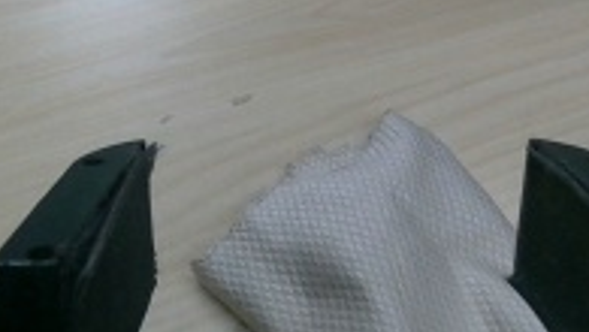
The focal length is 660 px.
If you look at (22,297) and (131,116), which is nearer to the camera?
(22,297)

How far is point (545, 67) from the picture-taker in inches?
11.56

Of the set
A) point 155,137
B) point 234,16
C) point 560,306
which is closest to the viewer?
point 560,306

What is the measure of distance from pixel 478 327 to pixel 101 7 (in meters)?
0.220

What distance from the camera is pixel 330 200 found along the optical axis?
221 millimetres

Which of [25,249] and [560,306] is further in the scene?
[560,306]

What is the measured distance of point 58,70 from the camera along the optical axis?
0.284 meters

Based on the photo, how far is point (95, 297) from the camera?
76 mm

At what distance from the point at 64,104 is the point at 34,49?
38mm

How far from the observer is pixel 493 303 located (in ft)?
0.686

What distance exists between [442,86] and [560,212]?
0.200m

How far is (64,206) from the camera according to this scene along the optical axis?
0.264ft

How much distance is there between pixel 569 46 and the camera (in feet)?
0.991

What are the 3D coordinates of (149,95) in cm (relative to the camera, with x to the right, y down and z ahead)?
(-6.2, -3.0, 27.7)

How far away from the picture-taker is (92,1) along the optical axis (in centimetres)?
31.1

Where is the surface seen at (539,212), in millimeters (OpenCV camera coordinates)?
(36, 7, 96)

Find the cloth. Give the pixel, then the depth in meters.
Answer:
(400, 306), 0.200 meters

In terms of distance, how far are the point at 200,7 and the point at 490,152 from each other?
0.490 feet
